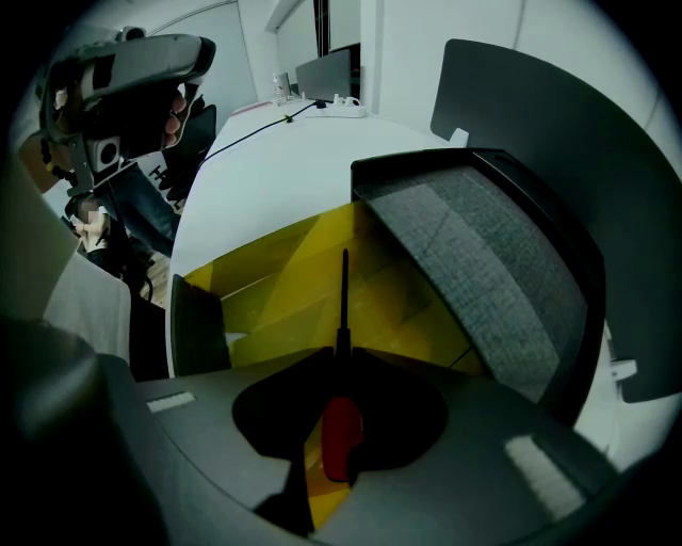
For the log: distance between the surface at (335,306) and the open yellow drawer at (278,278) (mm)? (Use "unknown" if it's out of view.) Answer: approximately 58 mm
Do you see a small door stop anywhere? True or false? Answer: false
